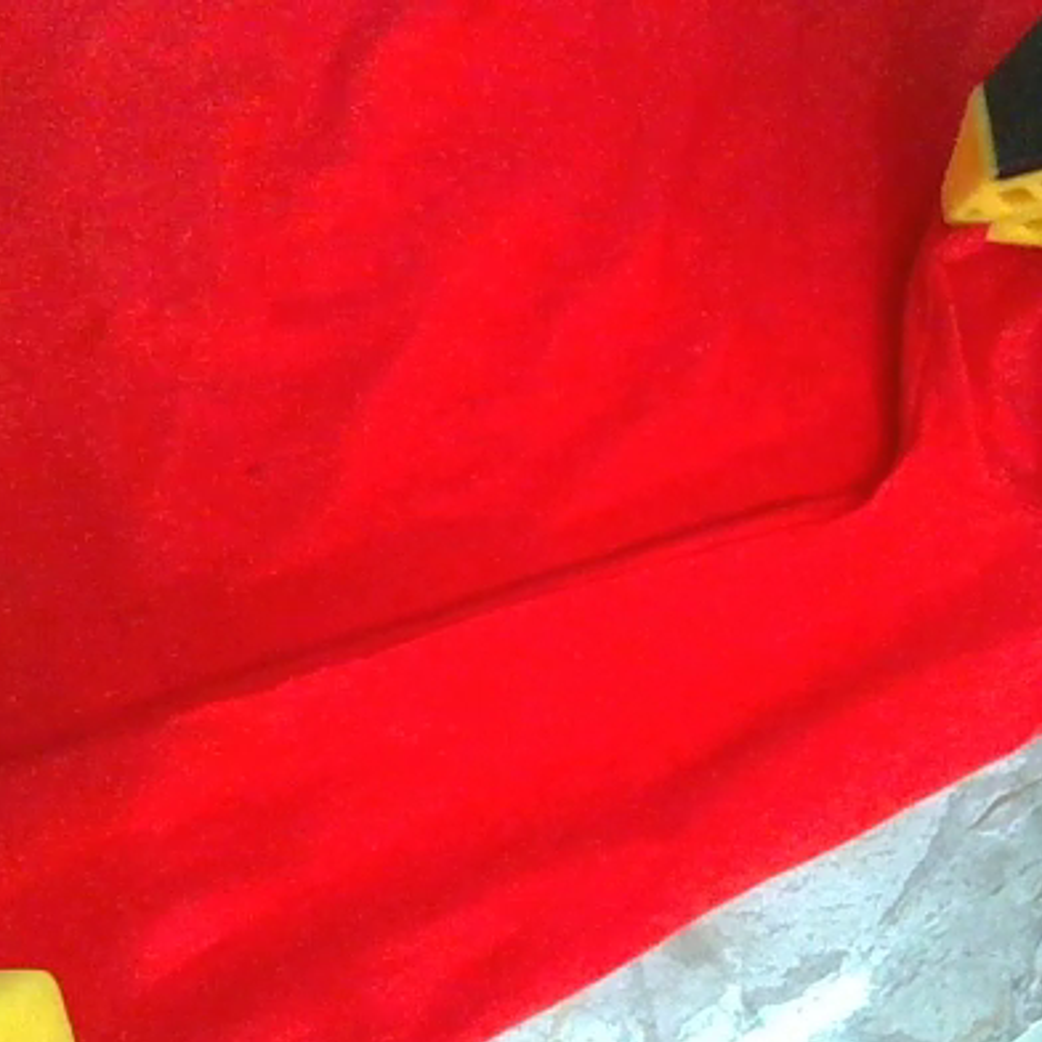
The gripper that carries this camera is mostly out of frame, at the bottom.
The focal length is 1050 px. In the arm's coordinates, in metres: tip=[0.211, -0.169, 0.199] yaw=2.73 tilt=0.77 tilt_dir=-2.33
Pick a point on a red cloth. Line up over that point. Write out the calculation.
Red cloth: pixel (352, 503)
Spot straight below the gripper: (332, 964)
Offset right in the picture ≈ -0.002 m
Offset up in the picture ≈ 0.121 m
Picture right, in the arm's axes = (cos(yaw), sin(yaw)) = (cos(2.73), sin(2.73)) = (-0.916, 0.400)
Picture up, in the arm's axes = (-sin(yaw), cos(yaw)) = (-0.400, -0.916)
Move = offset right × picture right + offset up × picture up = -0.002 × (-0.916, 0.400) + 0.121 × (-0.400, -0.916) = (-0.047, -0.112) m
Target = tip + move = (0.211, -0.169) + (-0.047, -0.112) = (0.164, -0.281) m
Distance to move = √((-0.047)² + (-0.112)²) = 0.121 m
Lined up to begin with (within 0.02 m)? 0.121 ≥ 0.02, so no
